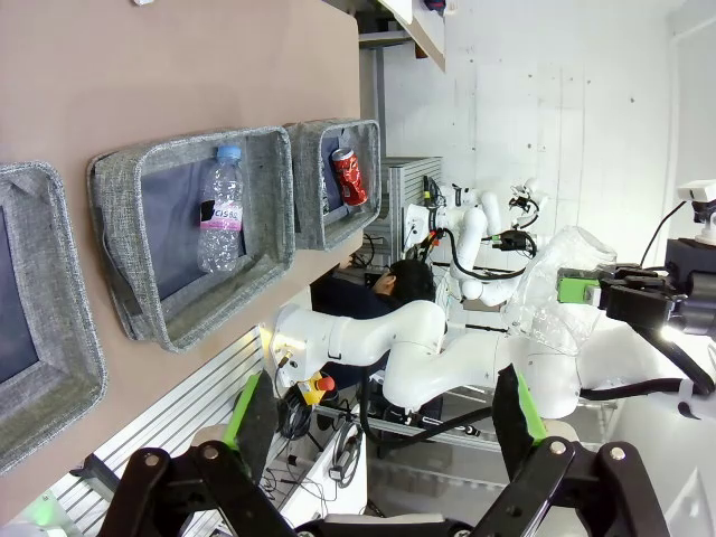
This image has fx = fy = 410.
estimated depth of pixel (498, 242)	1.87 metres.
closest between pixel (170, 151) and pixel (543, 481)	Pixel (543, 481).
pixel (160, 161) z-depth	0.43 metres.
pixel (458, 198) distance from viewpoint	2.56 metres.
